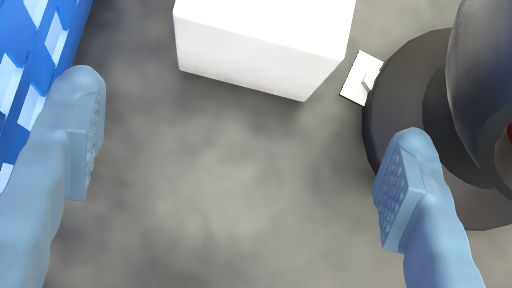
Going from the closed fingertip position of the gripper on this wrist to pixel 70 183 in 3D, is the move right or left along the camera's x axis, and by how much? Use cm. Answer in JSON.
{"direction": "left", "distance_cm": 5.2}

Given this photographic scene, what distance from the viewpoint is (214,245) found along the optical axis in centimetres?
23.8

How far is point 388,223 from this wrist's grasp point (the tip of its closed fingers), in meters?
0.059

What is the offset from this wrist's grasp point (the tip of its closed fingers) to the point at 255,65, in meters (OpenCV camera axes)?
(0.003, -0.033, 0.039)

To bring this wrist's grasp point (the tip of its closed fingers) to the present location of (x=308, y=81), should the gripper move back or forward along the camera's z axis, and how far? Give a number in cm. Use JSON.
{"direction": "forward", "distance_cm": 4.3}

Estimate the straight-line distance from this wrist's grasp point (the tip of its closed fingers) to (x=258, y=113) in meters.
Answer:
0.076

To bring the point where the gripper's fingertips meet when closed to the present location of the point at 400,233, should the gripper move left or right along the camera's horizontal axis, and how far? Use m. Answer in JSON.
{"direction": "right", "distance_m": 0.049}

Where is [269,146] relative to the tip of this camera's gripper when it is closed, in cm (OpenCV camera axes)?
(1.0, 0.4, 7.3)

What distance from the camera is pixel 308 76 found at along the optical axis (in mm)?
214

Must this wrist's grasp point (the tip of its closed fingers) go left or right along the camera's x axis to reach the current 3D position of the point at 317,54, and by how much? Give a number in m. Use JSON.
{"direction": "right", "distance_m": 0.028}

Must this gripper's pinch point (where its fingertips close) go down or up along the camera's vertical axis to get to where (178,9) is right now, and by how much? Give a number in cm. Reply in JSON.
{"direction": "up", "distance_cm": 4.9}

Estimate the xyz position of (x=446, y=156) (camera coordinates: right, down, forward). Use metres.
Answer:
(0.089, 0.006, 0.221)

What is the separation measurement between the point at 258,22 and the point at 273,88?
0.200 feet

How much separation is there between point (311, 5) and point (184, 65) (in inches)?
3.07

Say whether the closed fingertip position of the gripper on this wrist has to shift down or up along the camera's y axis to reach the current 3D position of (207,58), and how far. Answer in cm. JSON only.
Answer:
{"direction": "up", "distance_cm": 3.7}

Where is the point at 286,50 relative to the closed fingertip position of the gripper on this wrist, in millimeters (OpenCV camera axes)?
(16, -35, 14)

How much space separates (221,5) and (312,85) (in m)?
0.063

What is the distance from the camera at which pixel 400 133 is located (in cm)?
17.1

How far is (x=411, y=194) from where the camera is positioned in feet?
0.471

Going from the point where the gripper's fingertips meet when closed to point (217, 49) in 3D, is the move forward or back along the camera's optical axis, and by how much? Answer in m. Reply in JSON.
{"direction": "forward", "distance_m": 0.030}
